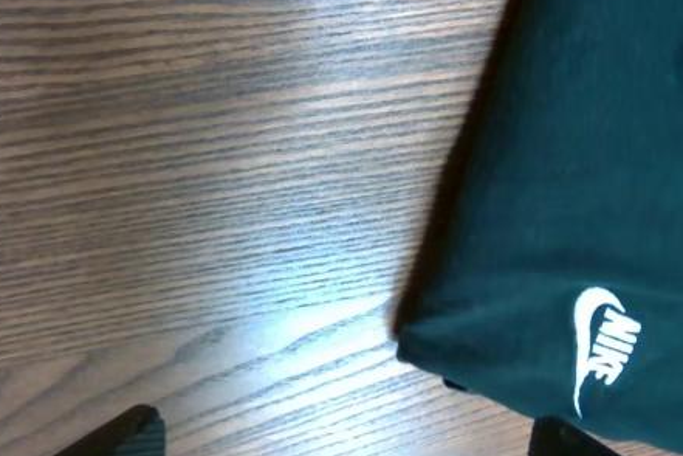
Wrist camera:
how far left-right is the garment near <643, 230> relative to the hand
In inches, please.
Right by 4.3 inches.
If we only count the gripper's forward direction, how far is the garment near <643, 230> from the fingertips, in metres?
0.101 metres.
